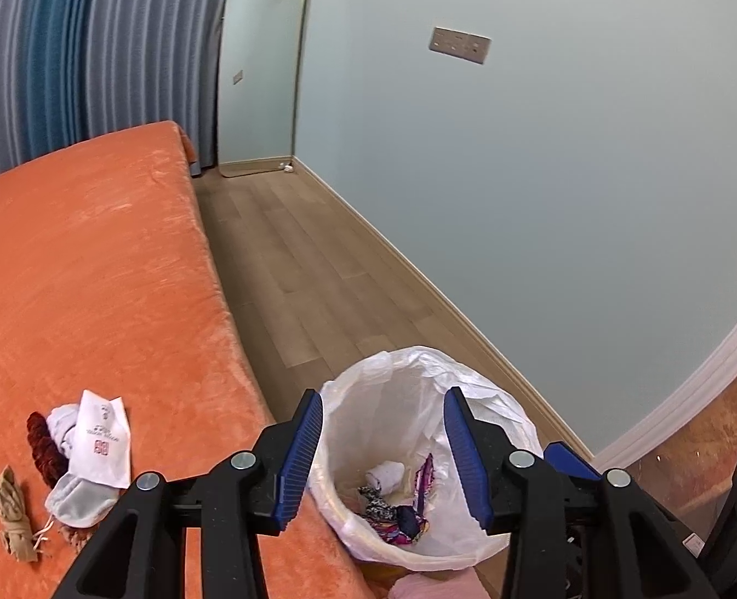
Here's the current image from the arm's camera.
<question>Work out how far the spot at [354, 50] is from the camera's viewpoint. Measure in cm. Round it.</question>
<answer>Somewhere near 125 cm.</answer>
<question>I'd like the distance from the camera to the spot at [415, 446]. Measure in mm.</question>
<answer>That's 490 mm.</answer>
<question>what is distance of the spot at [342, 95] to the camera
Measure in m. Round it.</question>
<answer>Around 1.42 m.</answer>
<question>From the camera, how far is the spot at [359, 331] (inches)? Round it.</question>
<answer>44 in from the camera.</answer>
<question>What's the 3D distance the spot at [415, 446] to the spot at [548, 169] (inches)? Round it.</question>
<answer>About 30 in apart.</answer>
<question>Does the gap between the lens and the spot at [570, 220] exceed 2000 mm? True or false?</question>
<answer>False</answer>
